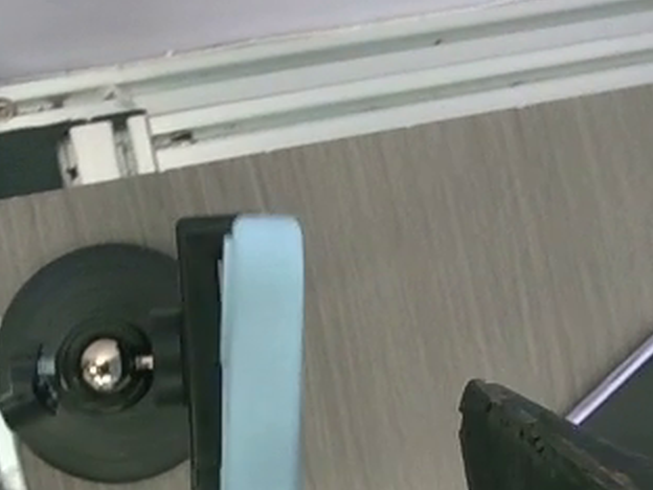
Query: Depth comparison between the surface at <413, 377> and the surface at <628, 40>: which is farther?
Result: The surface at <628, 40>
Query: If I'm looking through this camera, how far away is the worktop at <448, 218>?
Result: Roughly 16.9 inches
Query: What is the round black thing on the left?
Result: It looks like a round black base, perhaps of a stand, with a shiny ball at its centre.
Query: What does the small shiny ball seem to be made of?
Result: It seems to be made of polished metal.
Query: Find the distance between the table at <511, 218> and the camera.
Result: Roughly 17.2 inches
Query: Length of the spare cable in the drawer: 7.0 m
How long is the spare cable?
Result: 7.0 m
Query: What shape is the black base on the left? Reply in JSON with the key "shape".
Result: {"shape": "circle"}
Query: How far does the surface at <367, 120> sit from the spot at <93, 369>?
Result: Roughly 7.5 inches
